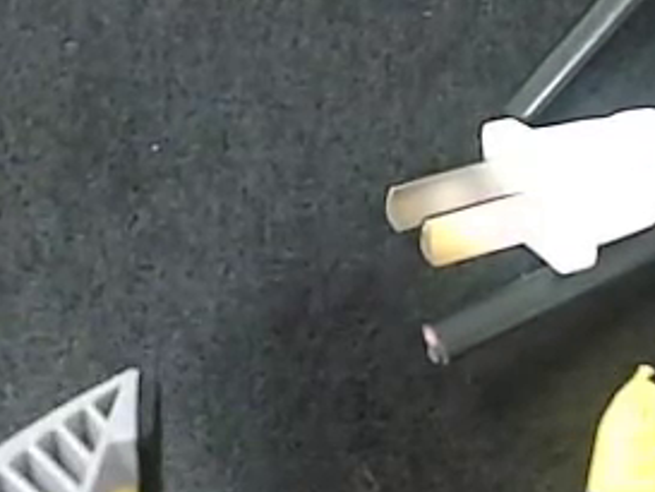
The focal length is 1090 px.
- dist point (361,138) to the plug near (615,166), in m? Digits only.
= 0.033
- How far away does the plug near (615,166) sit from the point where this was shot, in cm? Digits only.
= 13.5
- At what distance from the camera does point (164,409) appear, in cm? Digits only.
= 14.8
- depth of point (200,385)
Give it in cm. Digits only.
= 14.8
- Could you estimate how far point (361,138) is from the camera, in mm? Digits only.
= 149
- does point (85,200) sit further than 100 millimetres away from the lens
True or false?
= true
